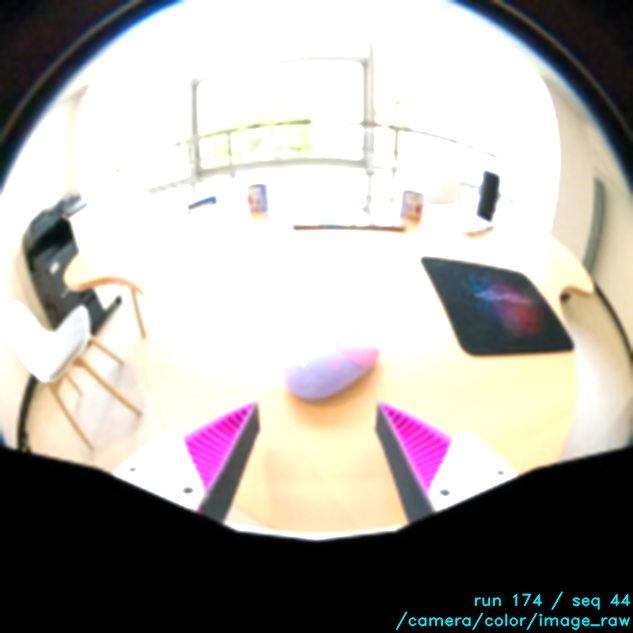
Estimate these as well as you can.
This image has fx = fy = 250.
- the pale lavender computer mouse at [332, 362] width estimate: 2.3 inches
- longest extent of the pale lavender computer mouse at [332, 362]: 3.5 inches
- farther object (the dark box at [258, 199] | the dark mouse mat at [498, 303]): the dark box
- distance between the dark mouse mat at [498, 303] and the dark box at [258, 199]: 25.0 inches
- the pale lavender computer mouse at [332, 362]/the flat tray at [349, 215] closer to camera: the pale lavender computer mouse
